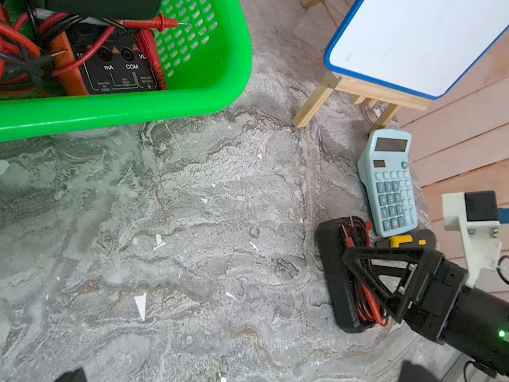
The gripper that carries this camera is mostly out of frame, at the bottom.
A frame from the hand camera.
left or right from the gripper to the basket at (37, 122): Left
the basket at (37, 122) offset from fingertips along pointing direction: 85 mm
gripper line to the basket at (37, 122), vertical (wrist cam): 48 mm up
